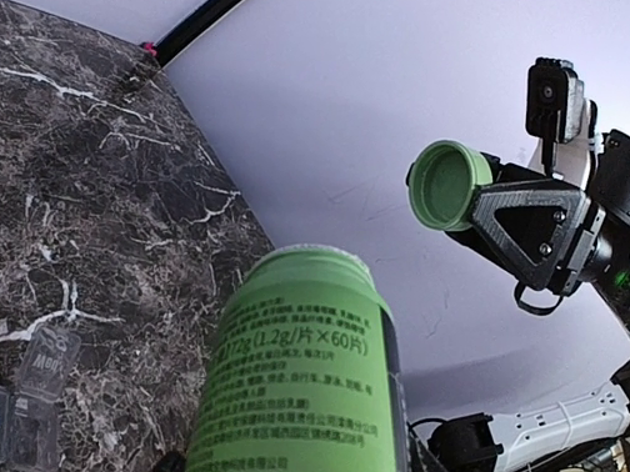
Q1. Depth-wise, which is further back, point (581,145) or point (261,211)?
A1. point (261,211)

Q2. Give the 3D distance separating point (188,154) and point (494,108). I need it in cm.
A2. 45.8

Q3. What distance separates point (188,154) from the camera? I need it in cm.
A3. 55.6

